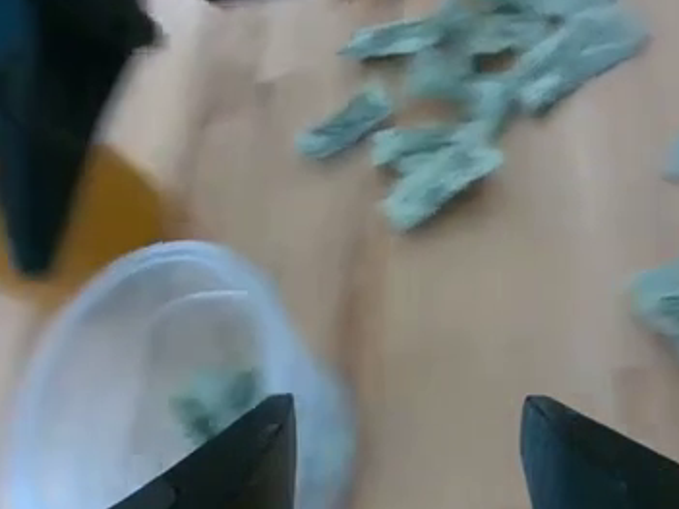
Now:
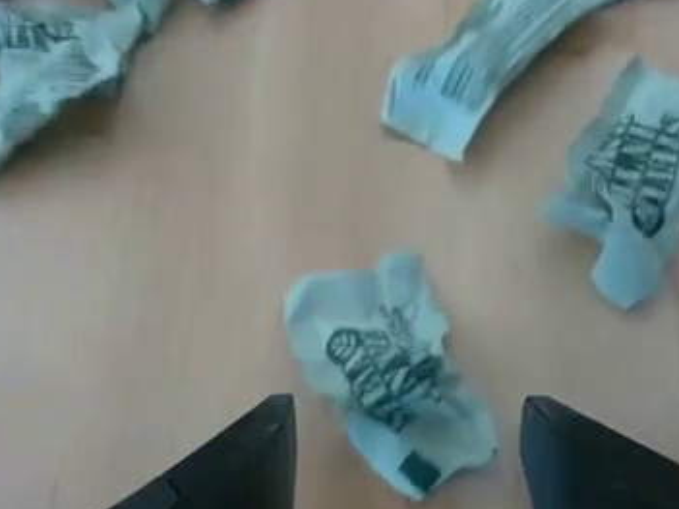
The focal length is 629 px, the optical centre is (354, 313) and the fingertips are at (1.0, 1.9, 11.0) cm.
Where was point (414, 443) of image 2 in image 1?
out of view
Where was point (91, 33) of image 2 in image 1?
[466, 138]
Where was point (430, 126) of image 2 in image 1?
out of view
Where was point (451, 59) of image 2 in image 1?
out of view
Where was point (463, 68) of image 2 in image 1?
out of view
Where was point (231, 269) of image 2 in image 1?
[583, 272]
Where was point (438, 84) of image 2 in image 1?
out of view
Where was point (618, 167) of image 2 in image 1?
out of view
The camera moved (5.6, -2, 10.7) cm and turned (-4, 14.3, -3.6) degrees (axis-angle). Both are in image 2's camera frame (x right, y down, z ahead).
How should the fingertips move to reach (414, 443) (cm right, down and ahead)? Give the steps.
In image 1: out of view, so can't triangulate
Estimated depth ≈ 11.8 cm
Right of the camera = (x − centre x) × depth / focal length = (414 − 354) × 11.8 / 629 = 1.1 cm
Down from the camera = (y − centre y) × depth / focal length = (443 − 313) × 11.8 / 629 = 2.4 cm
Offset = (right, down, depth) − fingertips = (1.1, 2.4, 11.8) − (1.0, 1.9, 11.0) = (0.1, 0.5, 0.8) cm
Would closing now pinch that exact spot? maybe
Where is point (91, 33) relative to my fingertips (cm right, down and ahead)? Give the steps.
In image 1: (466, 138)
Lens distortion: small
With the camera's turn undone = (466, 138) rotated by (4, -14.3, 3.6) degrees = (321, 95)
Parallax in x = 321 − 91 = 230 px
Pixels from centre = 321 − 354 = -33 px
Depth = (focal length × move right − pixels from centre × move ahead) / parallax = (629 × 5.6 − (-33) × 10.7) / 230 = (3522.4 − (-353.1)) / 230 = 3875.5 / 230 = 16.9 cm
Right of the camera = (x − centre x) × depth / focal length = (91 − 354) × 16.9 / 629 = -7.1 cm
Down from the camera = (y − centre y) × depth / focal length = (33 − 313) × 16.9 / 629 = -7.5 cm
Offset = (right, down, depth) − fingertips = (-7.1, -7.5, 16.9) − (1.0, 1.9, 11.0) = (-8.1, -9.4, 5.9) cm
Would closing now pinch that exact spot? no
